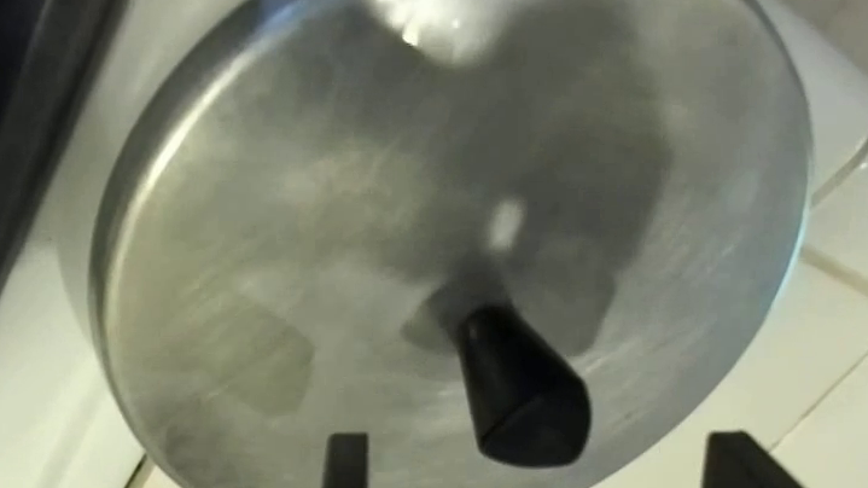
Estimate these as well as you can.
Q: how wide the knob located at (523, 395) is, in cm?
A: 2.2
